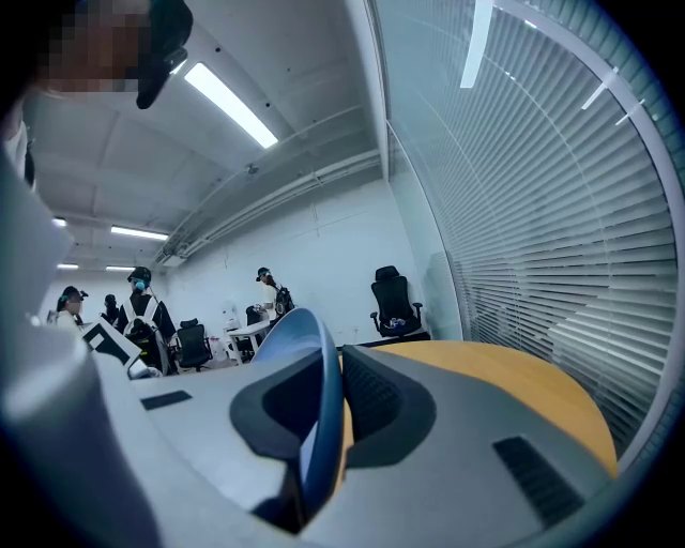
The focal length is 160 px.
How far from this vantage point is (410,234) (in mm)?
1962

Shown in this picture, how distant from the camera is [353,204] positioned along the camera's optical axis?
2.693 m

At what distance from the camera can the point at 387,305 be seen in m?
2.281

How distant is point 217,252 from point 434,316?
488.3 centimetres

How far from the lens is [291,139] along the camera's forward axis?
227.0 centimetres

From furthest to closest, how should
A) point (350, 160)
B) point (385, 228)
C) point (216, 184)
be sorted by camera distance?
1. point (216, 184)
2. point (385, 228)
3. point (350, 160)

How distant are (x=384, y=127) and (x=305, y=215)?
6.746 ft

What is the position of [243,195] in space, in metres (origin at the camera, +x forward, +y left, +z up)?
(3.185, 2.187, 1.712)

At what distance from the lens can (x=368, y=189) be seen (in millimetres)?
2625

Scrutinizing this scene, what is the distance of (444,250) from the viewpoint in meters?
0.997

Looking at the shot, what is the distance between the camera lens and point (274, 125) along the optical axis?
80.11 inches

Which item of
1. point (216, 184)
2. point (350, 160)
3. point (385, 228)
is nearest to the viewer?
point (350, 160)

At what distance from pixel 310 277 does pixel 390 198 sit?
75.73 inches

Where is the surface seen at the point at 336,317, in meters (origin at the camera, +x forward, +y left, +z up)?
(2.698, 0.054, -0.798)

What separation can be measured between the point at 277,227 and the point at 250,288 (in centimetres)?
144.1

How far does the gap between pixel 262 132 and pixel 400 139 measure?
1.489 m

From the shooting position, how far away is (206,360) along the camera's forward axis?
2257 millimetres

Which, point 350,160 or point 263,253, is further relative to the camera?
point 263,253

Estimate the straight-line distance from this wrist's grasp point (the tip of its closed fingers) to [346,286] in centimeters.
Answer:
256.8

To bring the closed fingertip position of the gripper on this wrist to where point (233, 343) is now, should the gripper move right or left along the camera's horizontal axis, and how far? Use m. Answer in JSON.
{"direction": "left", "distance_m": 1.710}

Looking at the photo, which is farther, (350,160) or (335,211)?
(335,211)

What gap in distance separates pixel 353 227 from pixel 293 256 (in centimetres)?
123.5

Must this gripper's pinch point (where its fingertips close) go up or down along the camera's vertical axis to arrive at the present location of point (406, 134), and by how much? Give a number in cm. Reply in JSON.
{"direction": "up", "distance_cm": 105.5}

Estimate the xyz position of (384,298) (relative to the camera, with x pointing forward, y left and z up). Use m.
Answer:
(2.314, -0.660, -0.405)

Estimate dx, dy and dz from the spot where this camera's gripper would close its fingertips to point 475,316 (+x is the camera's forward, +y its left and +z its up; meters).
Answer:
(0.647, -0.787, -0.210)

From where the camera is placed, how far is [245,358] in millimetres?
2718
